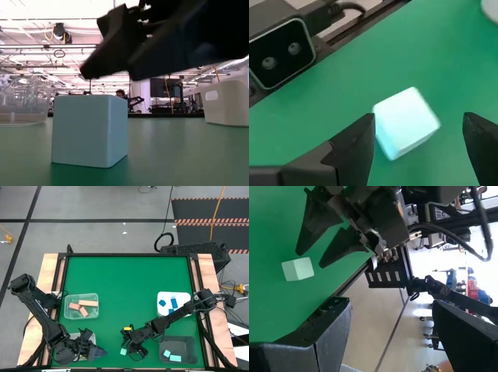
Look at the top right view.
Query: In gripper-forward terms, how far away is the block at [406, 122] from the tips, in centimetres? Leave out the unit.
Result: 1.6
